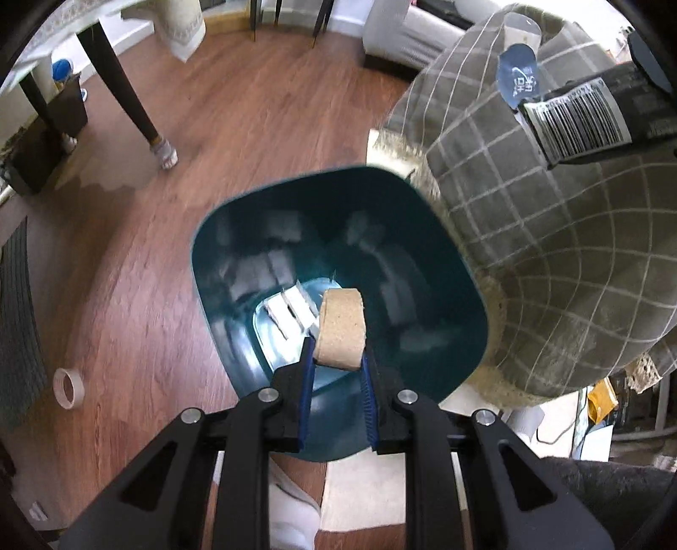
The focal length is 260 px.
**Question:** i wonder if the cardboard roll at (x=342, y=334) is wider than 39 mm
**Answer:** no

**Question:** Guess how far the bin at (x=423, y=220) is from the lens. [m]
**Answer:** about 0.253 m

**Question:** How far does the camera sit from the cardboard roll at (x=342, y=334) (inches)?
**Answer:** about 4.3 in

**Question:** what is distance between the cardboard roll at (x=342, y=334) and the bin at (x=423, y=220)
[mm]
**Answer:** about 188 mm

